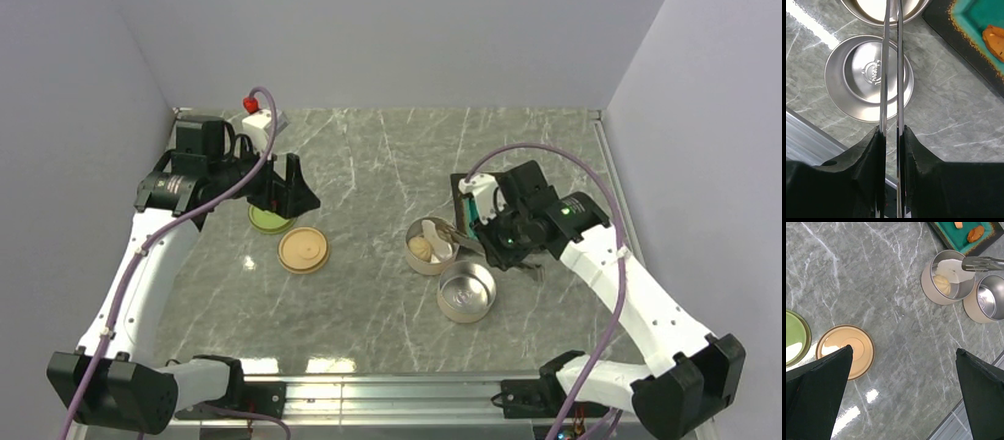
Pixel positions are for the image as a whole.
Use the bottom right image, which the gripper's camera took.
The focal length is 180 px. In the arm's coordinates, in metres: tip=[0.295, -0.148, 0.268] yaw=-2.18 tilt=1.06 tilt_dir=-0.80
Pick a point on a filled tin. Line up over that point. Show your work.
Filled tin: pixel (935, 294)
Where the gripper would land: (870, 354)
Error right in the picture ≈ 0.133 m
Error up in the picture ≈ 0.136 m
Picture right, in the arm's axes = (cos(yaw), sin(yaw)) = (cos(-2.18), sin(-2.18)) = (-0.572, -0.820)
Picture up, in the arm's axes = (-sin(yaw), cos(yaw)) = (0.820, -0.572)
Move = error right × picture right + error up × picture up = 0.133 × (-0.572, -0.820) + 0.136 × (0.820, -0.572) = (0.035, -0.187) m
Goal = tip + move = (0.295, -0.148) + (0.035, -0.187) = (0.330, -0.335) m
Length of the move = √(0.035² + (-0.187)²) = 0.190 m
Lined up before moving (within 0.02 m)? 0.190 ≥ 0.02, so no
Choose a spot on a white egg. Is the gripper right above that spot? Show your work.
White egg: pixel (952, 266)
Where the gripper would land: (870, 354)
Error right in the picture ≈ 0.156 m
Error up in the picture ≈ 0.192 m
Picture right, in the arm's axes = (cos(yaw), sin(yaw)) = (cos(-2.18), sin(-2.18)) = (-0.572, -0.820)
Picture up, in the arm's axes = (-sin(yaw), cos(yaw)) = (0.820, -0.572)
Move = error right × picture right + error up × picture up = 0.156 × (-0.572, -0.820) + 0.192 × (0.820, -0.572) = (0.068, -0.238) m
Goal = tip + move = (0.295, -0.148) + (0.068, -0.238) = (0.363, -0.386) m
Length of the move = √(0.068² + (-0.238)²) = 0.248 m
Lined up (within 0.02 m)? 0.248 ≥ 0.02, so no
